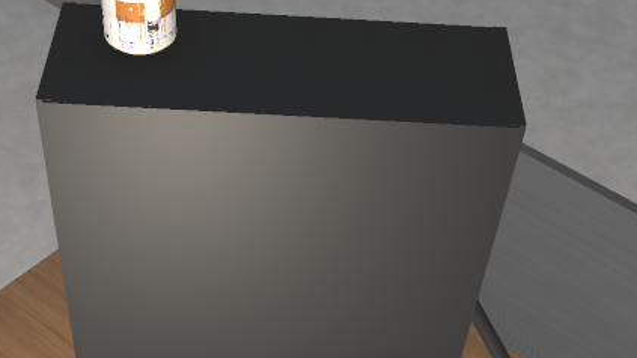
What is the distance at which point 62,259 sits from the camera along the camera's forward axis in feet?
3.87

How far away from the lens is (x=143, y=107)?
1027 millimetres

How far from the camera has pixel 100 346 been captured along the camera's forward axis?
128.5cm

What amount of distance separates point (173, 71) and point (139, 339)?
371 mm

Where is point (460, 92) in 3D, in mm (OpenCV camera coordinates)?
(142, -87, 1079)

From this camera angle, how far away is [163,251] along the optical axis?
45.96 inches

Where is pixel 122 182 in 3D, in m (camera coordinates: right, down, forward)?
(-0.202, 0.004, 1.095)

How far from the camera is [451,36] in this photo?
114.8 cm

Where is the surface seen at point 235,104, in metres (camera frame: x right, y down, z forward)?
(-0.081, -0.072, 1.040)

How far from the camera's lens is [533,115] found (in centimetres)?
293.1

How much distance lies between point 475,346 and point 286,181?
58.6 cm

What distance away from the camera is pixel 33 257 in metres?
2.42

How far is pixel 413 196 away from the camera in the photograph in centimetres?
110.9

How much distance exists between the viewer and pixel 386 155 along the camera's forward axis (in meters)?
1.07
